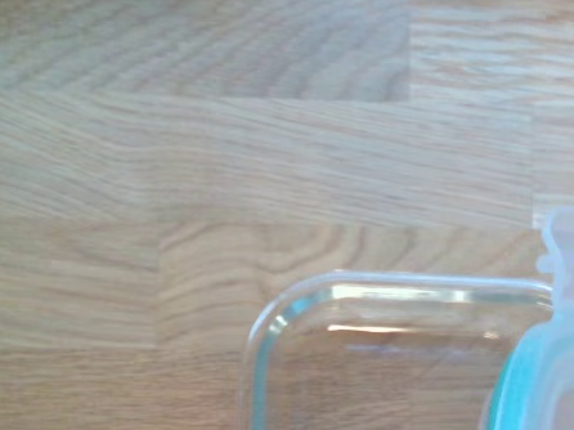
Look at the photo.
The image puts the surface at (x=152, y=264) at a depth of 30.6cm.
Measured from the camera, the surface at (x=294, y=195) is 31.1cm away.
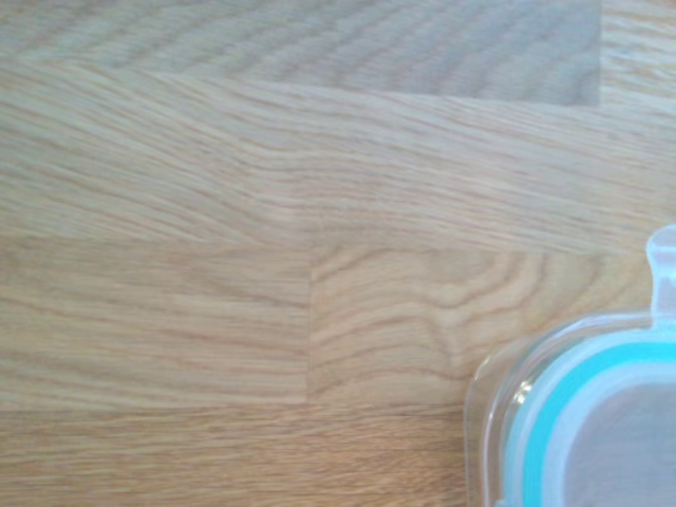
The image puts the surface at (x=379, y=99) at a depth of 20.7cm.
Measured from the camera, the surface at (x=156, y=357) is 19.3cm away.
